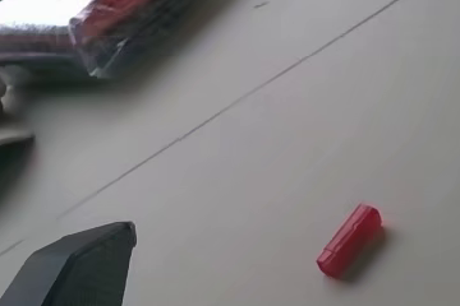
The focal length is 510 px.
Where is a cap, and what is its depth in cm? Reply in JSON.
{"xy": [349, 240], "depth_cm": 18.6}
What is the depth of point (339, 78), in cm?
29.0
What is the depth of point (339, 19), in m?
0.34
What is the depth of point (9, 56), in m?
0.44
